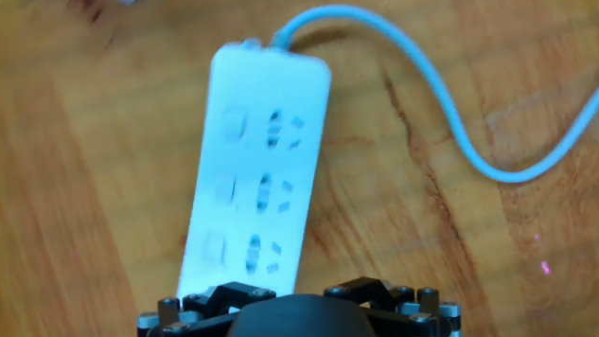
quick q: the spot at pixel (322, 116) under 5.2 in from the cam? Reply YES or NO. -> NO
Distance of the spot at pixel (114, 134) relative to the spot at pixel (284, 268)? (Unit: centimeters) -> That's roughly 14.7 cm.
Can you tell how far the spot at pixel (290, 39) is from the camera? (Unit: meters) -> It's about 0.281 m away.
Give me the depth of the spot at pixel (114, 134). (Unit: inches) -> The depth is 11.6 in.
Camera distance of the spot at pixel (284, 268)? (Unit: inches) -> 11.1 in from the camera.
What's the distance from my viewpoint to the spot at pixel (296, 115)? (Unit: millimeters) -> I'd say 271 mm.
